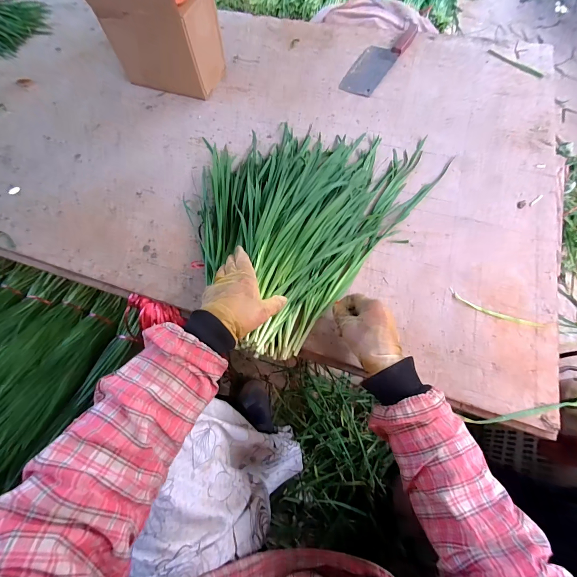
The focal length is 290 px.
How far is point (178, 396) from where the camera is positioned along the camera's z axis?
276 mm

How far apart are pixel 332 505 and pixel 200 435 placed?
45.2 centimetres

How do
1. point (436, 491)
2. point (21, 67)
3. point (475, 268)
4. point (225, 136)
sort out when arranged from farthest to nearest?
1. point (21, 67)
2. point (225, 136)
3. point (475, 268)
4. point (436, 491)

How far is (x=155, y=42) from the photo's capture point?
1.994 feet

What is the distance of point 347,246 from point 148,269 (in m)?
0.35

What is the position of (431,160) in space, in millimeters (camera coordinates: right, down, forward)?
(288, -259, 577)

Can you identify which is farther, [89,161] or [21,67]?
[21,67]

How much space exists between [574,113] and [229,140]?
1401 mm

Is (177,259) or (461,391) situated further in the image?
(177,259)

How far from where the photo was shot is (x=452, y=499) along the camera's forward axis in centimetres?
26.6

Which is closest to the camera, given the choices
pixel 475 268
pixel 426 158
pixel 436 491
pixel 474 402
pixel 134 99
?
pixel 436 491

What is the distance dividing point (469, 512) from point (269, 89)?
0.84 m

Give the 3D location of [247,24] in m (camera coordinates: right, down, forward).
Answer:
(-0.117, -0.748, 0.811)

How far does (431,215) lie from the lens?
1.721ft

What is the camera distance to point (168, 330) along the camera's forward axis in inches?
11.49

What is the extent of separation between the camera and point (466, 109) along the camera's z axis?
0.63m

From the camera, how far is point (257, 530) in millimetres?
403

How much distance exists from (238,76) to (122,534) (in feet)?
2.91

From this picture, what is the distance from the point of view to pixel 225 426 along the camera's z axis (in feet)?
1.36

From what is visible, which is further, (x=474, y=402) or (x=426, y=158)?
(x=426, y=158)

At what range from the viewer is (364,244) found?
50.1cm

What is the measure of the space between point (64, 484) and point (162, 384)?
0.304 ft

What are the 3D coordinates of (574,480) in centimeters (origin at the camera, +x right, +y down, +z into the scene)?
(43.2, 29.0, 43.2)
